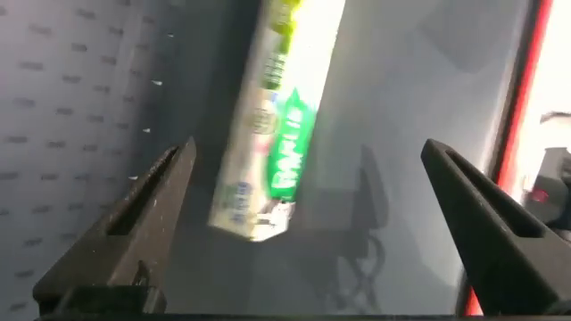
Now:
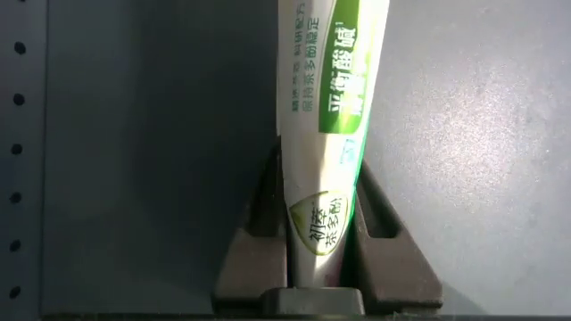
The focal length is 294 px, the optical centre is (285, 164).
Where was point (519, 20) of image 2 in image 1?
[404, 58]
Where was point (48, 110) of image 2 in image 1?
[171, 87]
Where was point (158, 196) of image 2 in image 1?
[212, 135]
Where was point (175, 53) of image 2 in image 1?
[234, 64]
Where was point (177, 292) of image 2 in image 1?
[211, 187]
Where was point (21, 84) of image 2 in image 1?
[163, 74]
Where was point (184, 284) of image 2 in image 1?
[215, 183]
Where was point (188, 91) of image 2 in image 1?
[237, 83]
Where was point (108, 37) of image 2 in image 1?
[205, 55]
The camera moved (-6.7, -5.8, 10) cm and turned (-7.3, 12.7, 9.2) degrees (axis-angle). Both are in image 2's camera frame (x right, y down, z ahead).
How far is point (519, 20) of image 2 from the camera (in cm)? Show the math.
Match in image 1: (404, 58)
Lens distortion: small
With the camera's turn undone = (404, 58) rotated by (7.3, -12.7, -9.2) degrees = (317, 8)
Shift in x = 317 − 519 = -202 px
Pixels from centre = 317 − 285 = 32 px
Depth = (focal length × move right − pixels from centre × move ahead) / shift = (294 × (-6.7) − 32 × 10) / (-202) = (-1969.8 − 320) / (-202) = -2289.8 / (-202) = 11.3 cm
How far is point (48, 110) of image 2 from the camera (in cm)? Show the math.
Match in image 1: (171, 87)
Lens distortion: small
With the camera's turn undone = (171, 87) rotated by (7.3, -12.7, -9.2) degrees = (64, 61)
Shift in y = 61 − 110 = -49 px
Pixels from centre = 61 − 164 = -103 px
Depth = (focal length × move down − pixels from centre × move ahead) / shift = (294 × (-5.8) − (-103) × 10) / (-49) = (-1705.2 − (-1030)) / (-49) = -675.2 / (-49) = 13.8 cm
